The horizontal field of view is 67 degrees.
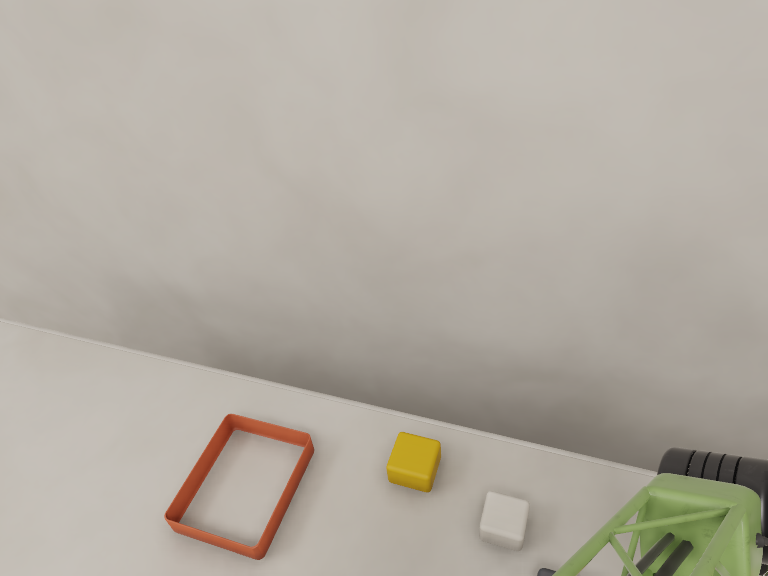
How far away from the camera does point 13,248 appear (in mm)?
2025

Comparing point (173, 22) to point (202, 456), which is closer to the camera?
point (202, 456)

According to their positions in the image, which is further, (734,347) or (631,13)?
(734,347)

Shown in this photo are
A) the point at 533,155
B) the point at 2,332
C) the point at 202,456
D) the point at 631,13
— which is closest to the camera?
the point at 631,13

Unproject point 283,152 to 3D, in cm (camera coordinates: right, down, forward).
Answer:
(-23.2, -31.2, 134.7)

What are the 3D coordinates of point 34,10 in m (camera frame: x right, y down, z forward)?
(-0.781, -0.620, 1.306)

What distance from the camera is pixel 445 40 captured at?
105.1 cm

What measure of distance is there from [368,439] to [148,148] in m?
0.935

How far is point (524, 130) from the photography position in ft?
3.668

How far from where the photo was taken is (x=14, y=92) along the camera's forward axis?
4.933 ft

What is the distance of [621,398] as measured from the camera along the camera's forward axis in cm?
153.2

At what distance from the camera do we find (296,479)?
1.031 metres

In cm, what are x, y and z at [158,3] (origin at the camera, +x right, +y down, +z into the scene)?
(-46.0, -58.0, 119.2)

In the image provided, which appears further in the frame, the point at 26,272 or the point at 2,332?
the point at 26,272

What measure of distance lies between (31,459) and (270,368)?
3.017ft

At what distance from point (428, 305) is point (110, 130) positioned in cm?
92.6

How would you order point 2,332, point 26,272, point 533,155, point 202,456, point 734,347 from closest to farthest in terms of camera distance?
point 202,456 → point 533,155 → point 734,347 → point 2,332 → point 26,272

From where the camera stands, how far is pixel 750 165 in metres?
1.024

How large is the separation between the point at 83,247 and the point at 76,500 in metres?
1.049

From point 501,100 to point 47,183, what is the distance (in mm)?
1359

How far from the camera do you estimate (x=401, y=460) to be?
100.8cm

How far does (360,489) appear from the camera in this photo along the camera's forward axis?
40.52 inches

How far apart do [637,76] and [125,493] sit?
1.160 meters
